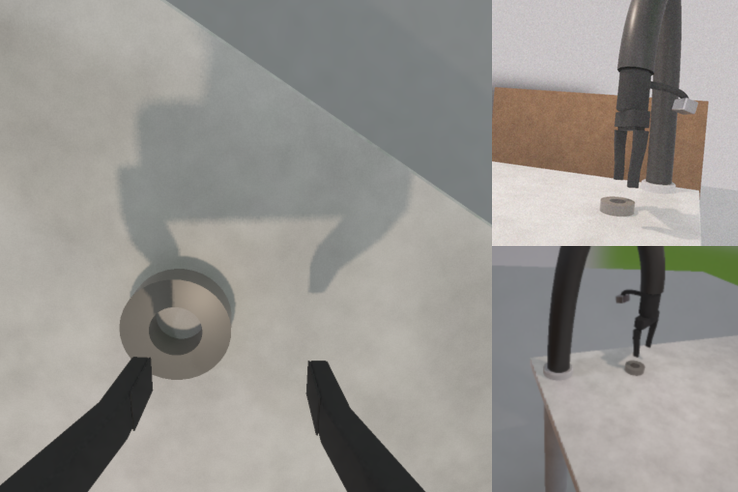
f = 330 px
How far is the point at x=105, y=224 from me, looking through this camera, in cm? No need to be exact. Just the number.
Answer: 20
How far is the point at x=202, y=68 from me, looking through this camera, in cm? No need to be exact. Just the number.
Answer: 18
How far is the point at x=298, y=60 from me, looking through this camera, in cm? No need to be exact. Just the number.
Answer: 84
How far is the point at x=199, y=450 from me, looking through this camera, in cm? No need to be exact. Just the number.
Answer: 24
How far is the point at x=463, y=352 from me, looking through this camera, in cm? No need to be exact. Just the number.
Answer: 23
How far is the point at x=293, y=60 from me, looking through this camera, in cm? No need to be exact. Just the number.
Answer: 84
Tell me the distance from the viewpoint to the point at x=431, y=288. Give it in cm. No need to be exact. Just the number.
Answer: 21
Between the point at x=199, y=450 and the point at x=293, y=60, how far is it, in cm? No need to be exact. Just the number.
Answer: 89
